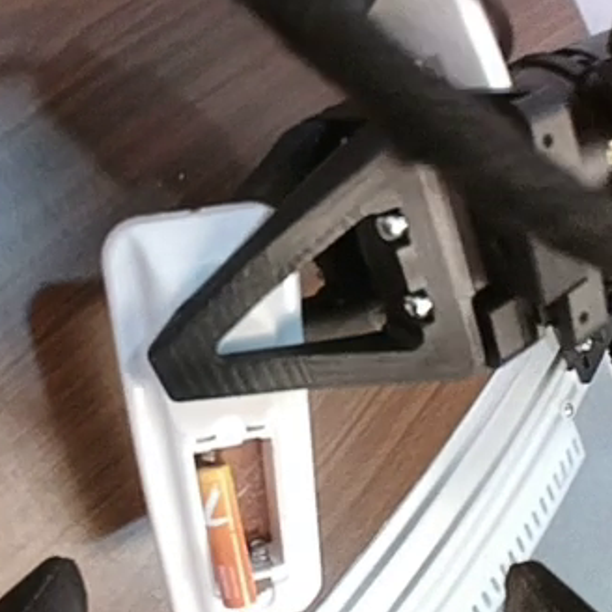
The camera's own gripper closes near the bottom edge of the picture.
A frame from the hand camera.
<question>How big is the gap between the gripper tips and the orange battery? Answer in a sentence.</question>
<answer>From the fingertips, the distance to the orange battery comes to 3 inches.</answer>
